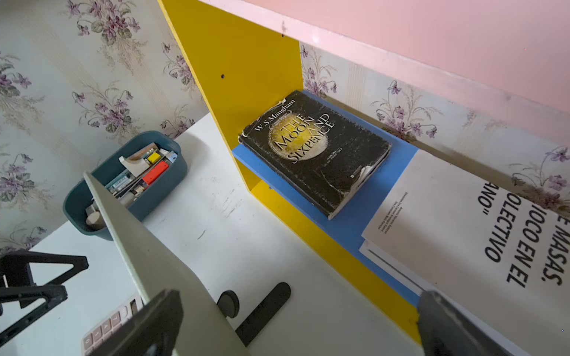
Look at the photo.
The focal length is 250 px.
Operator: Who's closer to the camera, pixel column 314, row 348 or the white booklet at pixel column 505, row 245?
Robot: The white booklet at pixel column 505, row 245
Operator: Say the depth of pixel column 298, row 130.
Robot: 43.2cm
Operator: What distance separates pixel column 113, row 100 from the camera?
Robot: 60.7cm
